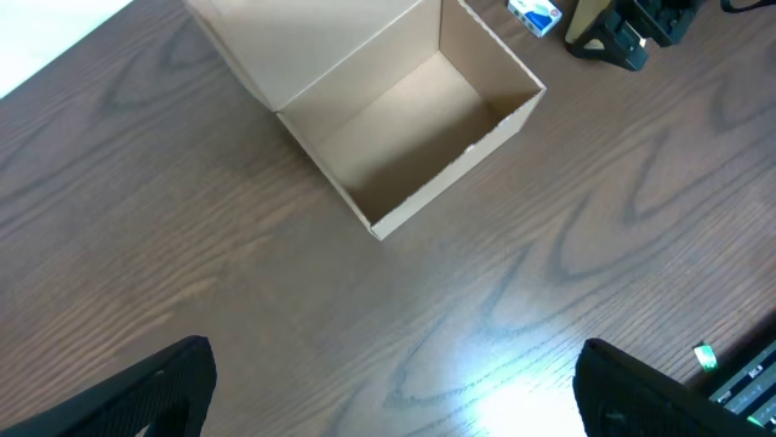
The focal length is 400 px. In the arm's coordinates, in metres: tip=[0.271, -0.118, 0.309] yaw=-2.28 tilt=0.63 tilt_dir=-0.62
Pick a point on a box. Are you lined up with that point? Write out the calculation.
Box: pixel (400, 91)
Spot straight below the gripper: (409, 304)
Error right in the picture ~ -0.009 m
Error up in the picture ~ 0.235 m
Picture right, in the arm's axes = (cos(yaw), sin(yaw)) = (cos(-2.28), sin(-2.28)) = (-0.651, -0.759)
Picture up, in the arm's axes = (-sin(yaw), cos(yaw)) = (0.759, -0.651)
Move = error right * picture right + error up * picture up = -0.009 * (-0.651, -0.759) + 0.235 * (0.759, -0.651) = (0.184, -0.146) m
Goal = tip + move = (0.271, -0.118) + (0.184, -0.146) = (0.455, -0.264) m
Length of the move = sqrt(0.184**2 + (-0.146)**2) = 0.235 m
Lined up (within 0.02 m)? 0.235 >= 0.02, so no
